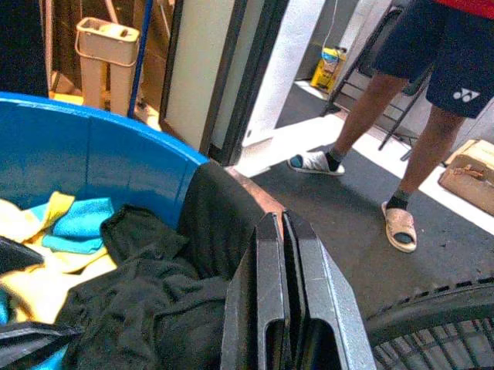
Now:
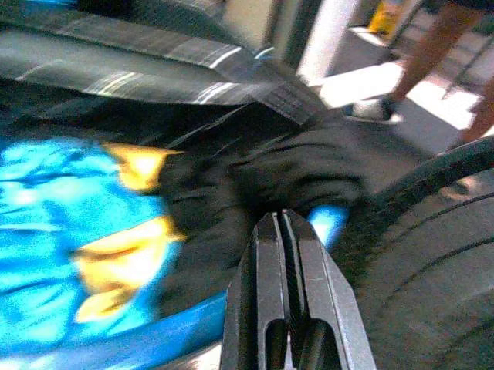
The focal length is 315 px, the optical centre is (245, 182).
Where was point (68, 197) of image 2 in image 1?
out of view
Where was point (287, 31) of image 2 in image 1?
[235, 89]
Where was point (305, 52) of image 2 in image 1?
[253, 108]
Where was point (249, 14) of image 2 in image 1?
[198, 71]
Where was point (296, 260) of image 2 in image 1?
on the gripper
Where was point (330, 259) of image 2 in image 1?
on the gripper
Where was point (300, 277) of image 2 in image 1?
on the gripper
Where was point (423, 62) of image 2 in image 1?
[362, 119]
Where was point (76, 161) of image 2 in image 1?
out of view
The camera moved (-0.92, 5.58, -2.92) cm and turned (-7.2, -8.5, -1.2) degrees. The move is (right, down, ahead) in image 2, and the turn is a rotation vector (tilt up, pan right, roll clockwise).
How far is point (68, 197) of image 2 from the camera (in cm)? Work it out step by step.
In image 1: out of view, so can't triangulate
Depth ~ 24.7 cm
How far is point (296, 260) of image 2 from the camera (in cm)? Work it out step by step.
In image 1: it moves with the camera, so can't triangulate
Depth ~ 8.1 cm
